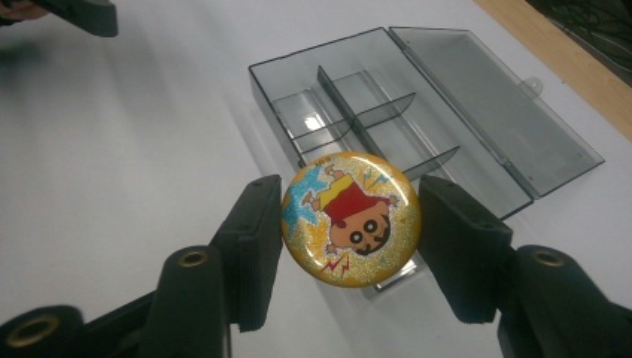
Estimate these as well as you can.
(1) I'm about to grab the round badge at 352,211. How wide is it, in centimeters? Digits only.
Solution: 3.7
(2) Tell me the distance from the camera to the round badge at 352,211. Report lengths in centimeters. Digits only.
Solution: 8.4
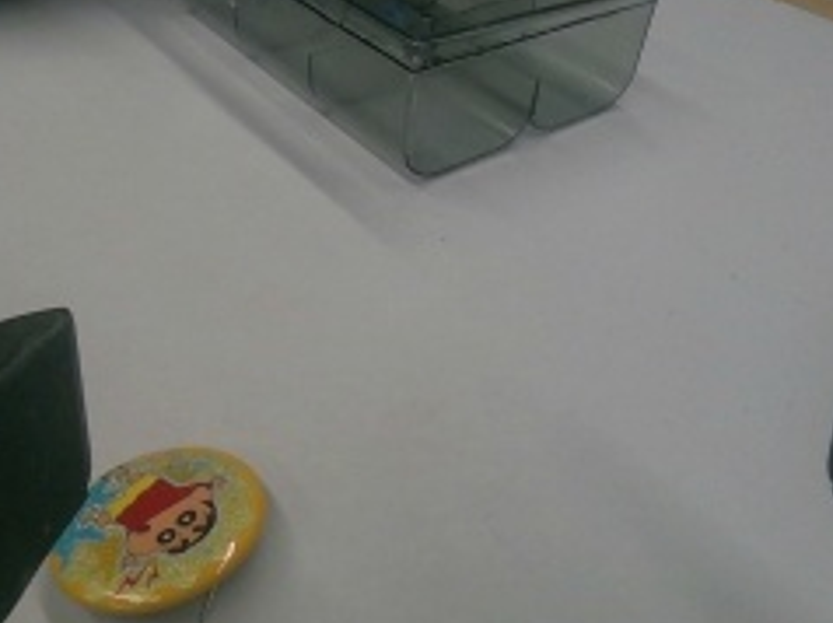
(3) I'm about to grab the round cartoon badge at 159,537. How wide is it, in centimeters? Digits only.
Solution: 4.2
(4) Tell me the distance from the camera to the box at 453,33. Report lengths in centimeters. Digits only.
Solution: 23.8
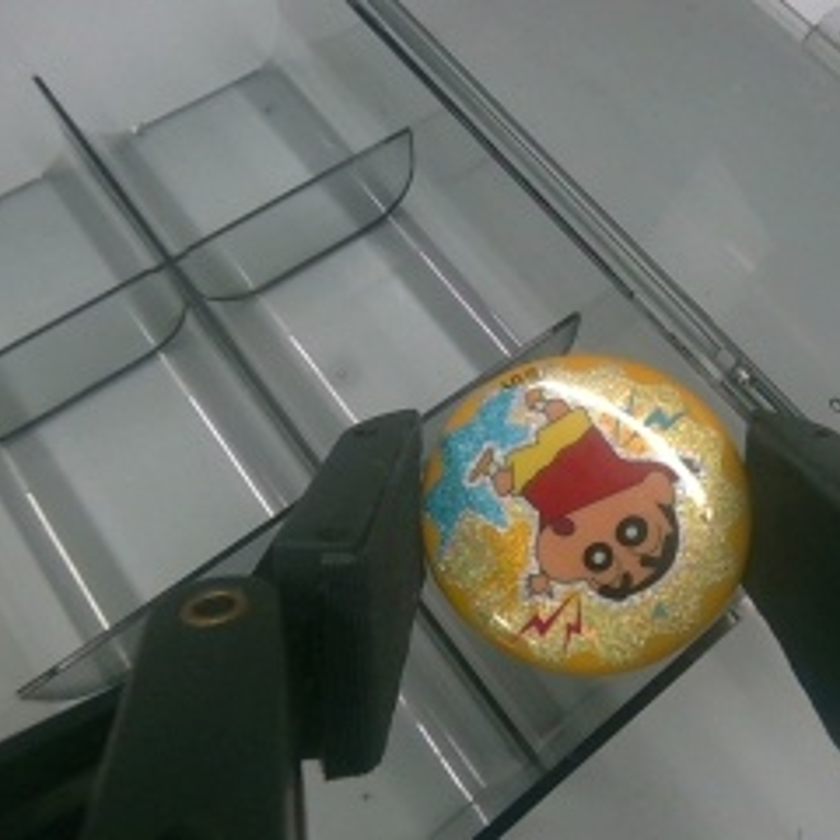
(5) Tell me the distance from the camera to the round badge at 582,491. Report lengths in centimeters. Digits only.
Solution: 8.4
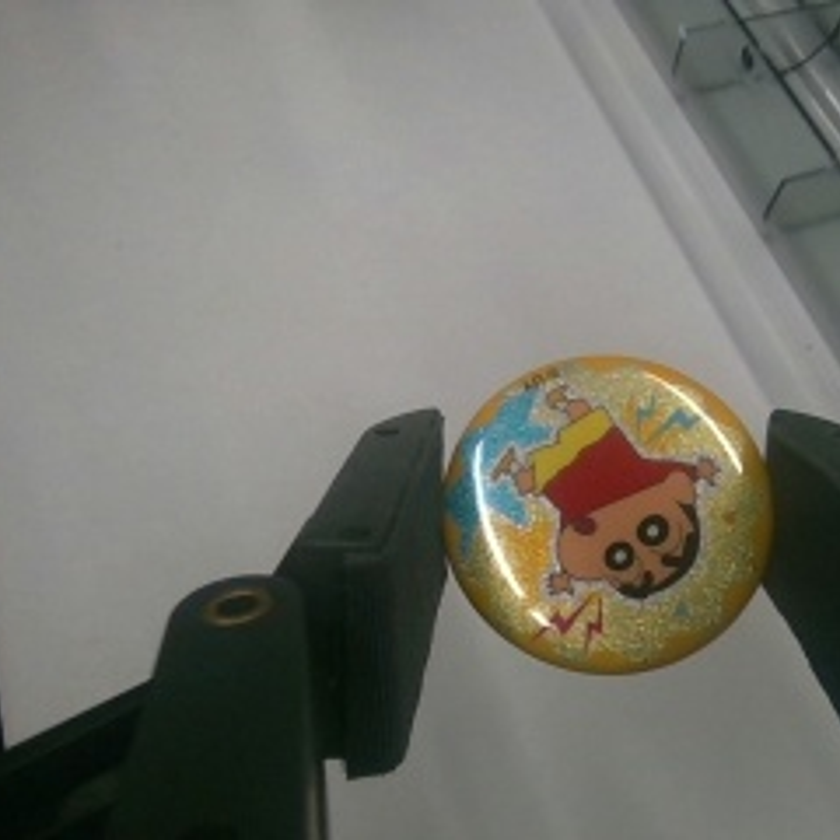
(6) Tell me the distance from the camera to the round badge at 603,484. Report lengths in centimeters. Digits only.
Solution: 8.5
